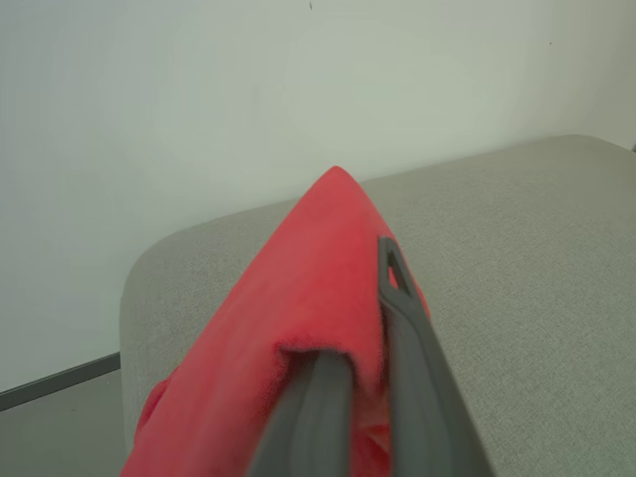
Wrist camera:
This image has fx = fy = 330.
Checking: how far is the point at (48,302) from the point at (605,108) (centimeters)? 117.2 centimeters
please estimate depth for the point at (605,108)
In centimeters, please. 66.7 centimeters
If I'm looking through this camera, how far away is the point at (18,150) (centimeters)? 38.5 centimeters
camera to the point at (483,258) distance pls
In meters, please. 0.374 meters
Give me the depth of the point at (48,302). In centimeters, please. 55.1 centimeters
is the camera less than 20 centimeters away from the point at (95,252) no
